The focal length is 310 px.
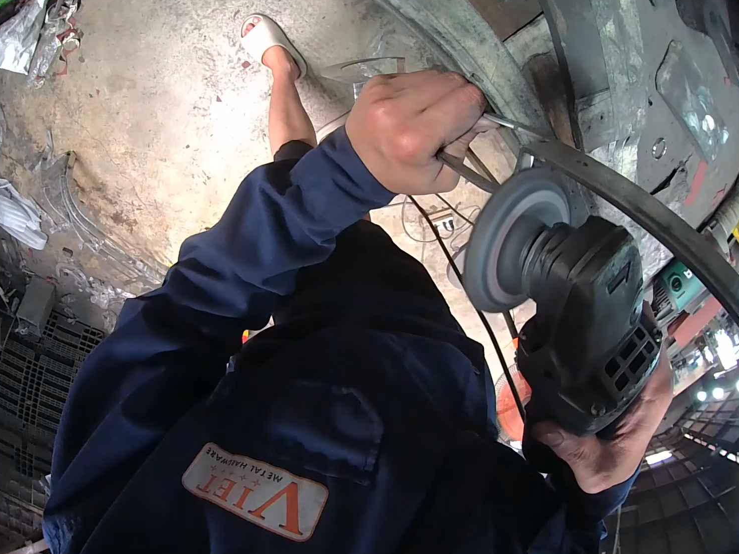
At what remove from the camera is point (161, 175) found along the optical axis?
1023 mm

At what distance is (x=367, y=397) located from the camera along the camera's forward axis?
0.185 m

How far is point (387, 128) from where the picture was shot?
0.540ft

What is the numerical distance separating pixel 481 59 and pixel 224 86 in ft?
3.435

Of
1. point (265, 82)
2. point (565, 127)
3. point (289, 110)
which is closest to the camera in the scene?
point (565, 127)

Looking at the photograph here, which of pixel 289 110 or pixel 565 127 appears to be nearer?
pixel 565 127

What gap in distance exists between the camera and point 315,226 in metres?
0.229

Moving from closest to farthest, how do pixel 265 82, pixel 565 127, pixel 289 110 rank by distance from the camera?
pixel 565 127
pixel 289 110
pixel 265 82

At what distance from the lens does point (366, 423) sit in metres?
0.169

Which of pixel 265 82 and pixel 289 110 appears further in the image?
pixel 265 82

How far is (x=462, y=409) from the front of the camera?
231mm

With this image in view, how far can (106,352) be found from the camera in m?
0.159

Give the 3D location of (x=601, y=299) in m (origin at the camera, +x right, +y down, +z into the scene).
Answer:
(0.086, 0.008, 0.090)

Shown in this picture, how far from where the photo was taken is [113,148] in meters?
0.847

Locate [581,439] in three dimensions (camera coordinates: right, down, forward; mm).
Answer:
(114, 84, 117)

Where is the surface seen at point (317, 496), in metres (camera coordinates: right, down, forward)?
(-0.026, 0.118, 0.133)

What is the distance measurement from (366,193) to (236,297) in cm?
13.3

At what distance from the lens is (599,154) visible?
6.70 inches

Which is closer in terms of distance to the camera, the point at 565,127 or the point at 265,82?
the point at 565,127

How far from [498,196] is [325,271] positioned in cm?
28.5

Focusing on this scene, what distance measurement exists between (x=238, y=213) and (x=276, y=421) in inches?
6.43

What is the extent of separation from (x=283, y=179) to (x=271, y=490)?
0.221 m

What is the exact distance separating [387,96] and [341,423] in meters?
0.200
